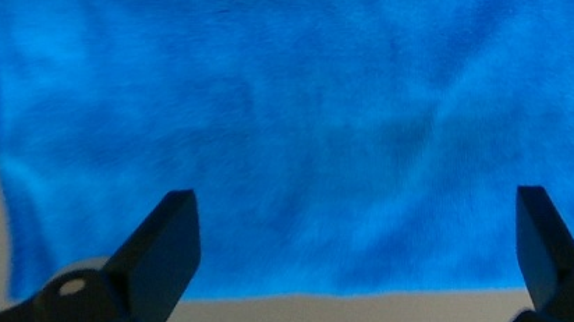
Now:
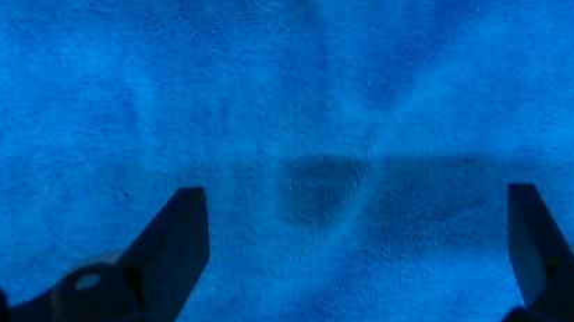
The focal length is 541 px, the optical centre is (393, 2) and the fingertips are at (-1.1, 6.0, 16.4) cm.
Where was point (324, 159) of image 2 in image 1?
[397, 129]
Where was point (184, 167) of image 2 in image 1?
[290, 141]
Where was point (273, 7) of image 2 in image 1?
[356, 16]
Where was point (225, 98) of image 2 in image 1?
[320, 86]
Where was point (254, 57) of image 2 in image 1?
[342, 54]
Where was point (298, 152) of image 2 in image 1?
[377, 125]
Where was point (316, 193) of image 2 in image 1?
[392, 155]
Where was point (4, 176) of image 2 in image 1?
[157, 152]
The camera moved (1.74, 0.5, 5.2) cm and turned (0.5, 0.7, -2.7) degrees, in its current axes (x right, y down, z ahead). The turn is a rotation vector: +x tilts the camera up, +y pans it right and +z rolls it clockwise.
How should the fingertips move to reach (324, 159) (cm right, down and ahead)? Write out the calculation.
In image 1: (397, 129)
Lens distortion: small
With the camera's turn undone = (397, 129) rotated by (-0.5, -0.7, 2.7) degrees = (384, 134)
Shift in x = 384 - 324 = 60 px
Pixels from centre = 384 - 393 = -9 px
Depth = (focal length * move right - pixels from centre * move ahead) / shift = (541 * 1.74 - (-9) * 5.2) / 60 = (941.34 - (-46.8)) / 60 = 988.14 / 60 = 16.5 cm
Right of the camera = (x - centre x) * depth / focal length = (324 - 393) * 16.5 / 541 = -2.1 cm
Down from the camera = (y - centre y) * depth / focal length = (159 - 2) * 16.5 / 541 = 4.8 cm
Offset = (right, down, depth) - fingertips = (-2.1, 4.8, 16.5) - (-1.1, 6.0, 16.4) = (-1.0, -1.2, 0.1) cm
If I closed now, would that point be between the fingertips? maybe
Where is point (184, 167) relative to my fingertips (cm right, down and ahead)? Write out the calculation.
In image 1: (290, 141)
Lens distortion: small
With the camera's turn undone = (290, 141) rotated by (-0.5, -0.7, 2.7) degrees = (276, 141)
Shift in x = 276 - 184 = 92 px
Pixels from centre = 276 - 393 = -117 px
Depth = (focal length * move right - pixels from centre * move ahead) / shift = (541 * 1.74 - (-117) * 5.2) / 92 = (941.34 - (-608.4)) / 92 = 1549.74 / 92 = 16.8 cm
Right of the camera = (x - centre x) * depth / focal length = (184 - 393) * 16.8 / 541 = -6.5 cm
Down from the camera = (y - centre y) * depth / focal length = (167 - 2) * 16.8 / 541 = 5.1 cm
Offset = (right, down, depth) - fingertips = (-6.5, 5.1, 16.8) - (-1.1, 6.0, 16.4) = (-5.4, -0.9, 0.4) cm
If I closed now, would that point be between the fingertips? no
